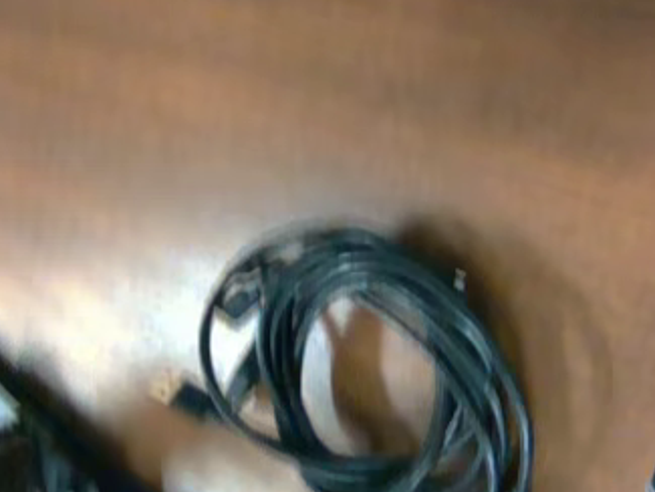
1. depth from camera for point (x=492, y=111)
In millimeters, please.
274 mm
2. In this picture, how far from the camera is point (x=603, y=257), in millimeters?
243 mm
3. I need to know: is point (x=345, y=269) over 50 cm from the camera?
No
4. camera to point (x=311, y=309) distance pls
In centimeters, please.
30.3 cm
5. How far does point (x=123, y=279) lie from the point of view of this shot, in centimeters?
45.0 cm
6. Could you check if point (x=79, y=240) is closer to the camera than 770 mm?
Yes
